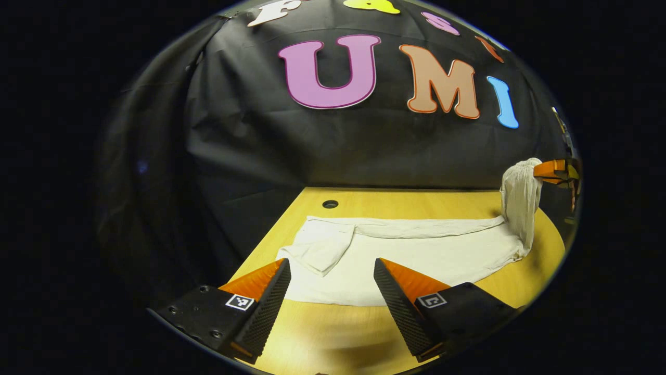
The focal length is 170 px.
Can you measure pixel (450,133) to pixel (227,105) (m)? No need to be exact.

My estimate is 0.79m.

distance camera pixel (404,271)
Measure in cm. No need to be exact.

Pixel (404,271) sits about 11cm away.

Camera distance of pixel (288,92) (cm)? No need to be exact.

Approximately 42cm.

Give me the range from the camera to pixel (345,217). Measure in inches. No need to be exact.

Approximately 18in.

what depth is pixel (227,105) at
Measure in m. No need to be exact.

Looks like 0.42m.

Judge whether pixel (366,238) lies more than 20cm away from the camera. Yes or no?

yes

